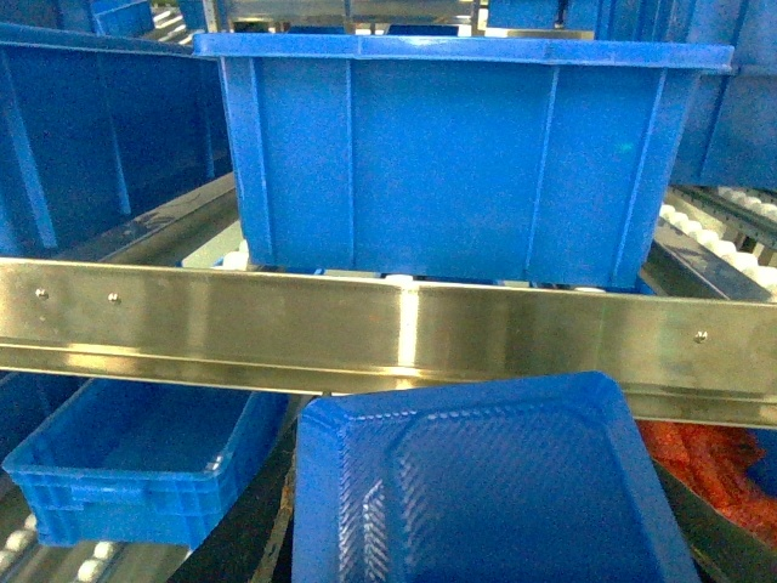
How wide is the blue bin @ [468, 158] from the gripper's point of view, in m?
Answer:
0.163 meters
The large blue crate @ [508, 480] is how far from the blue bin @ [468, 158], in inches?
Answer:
11.9 inches
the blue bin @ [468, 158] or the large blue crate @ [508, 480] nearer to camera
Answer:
the large blue crate
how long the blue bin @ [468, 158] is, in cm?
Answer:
30.6 centimeters
